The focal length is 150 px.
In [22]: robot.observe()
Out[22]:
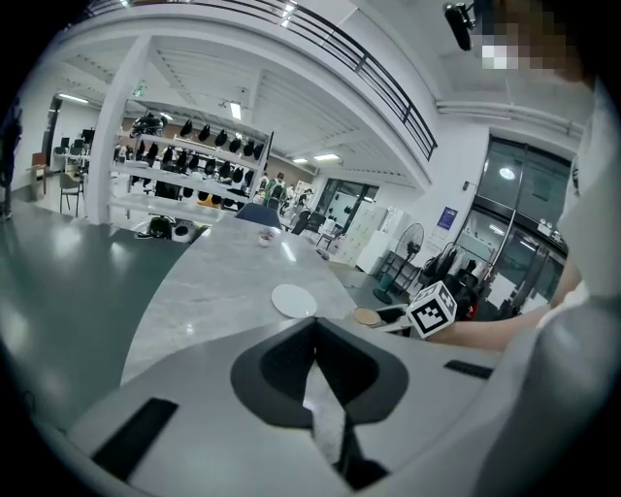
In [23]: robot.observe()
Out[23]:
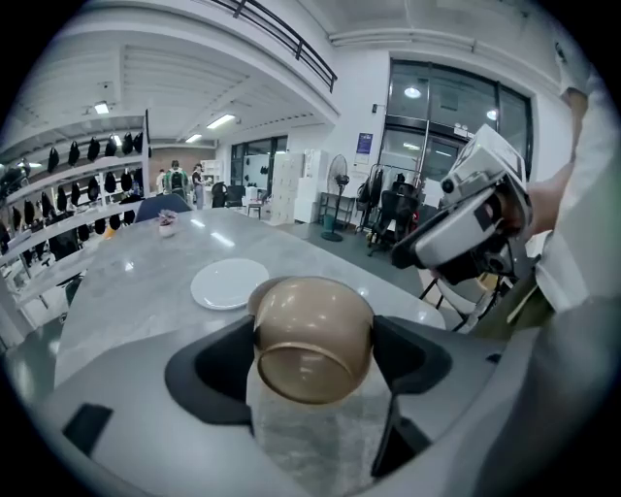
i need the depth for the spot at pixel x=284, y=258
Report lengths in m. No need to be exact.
Around 0.4 meters.

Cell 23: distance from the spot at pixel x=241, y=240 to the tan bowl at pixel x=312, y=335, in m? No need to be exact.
It comes to 0.5 meters.

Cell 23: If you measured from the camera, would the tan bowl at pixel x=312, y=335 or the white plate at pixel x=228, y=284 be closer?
Going with the tan bowl.

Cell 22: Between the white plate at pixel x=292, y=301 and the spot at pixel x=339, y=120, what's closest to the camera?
That would be the white plate at pixel x=292, y=301.

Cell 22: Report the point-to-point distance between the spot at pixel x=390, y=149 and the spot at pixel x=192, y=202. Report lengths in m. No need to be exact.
~3.4 meters

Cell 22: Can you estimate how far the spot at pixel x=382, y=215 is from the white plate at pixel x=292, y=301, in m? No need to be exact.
3.5 meters or so.

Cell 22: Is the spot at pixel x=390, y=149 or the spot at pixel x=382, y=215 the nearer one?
Going with the spot at pixel x=390, y=149.

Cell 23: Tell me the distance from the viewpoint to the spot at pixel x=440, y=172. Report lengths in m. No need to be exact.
Estimated at 2.2 meters.

